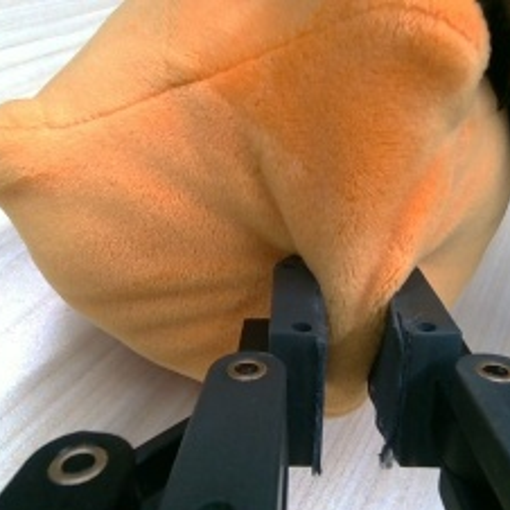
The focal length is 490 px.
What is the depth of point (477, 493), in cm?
6.7
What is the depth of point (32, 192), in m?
0.09
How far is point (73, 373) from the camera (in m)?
0.15
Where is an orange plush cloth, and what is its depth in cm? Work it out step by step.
Location: (256, 129)
Edges: (3, 207), (504, 207)
Span in the image = 504 - 3 = 501 px
Physical span ≈ 11.0 cm
Depth = focal length * physical span / span in the image = 490 * 11.0 / 501 = 10.8 cm
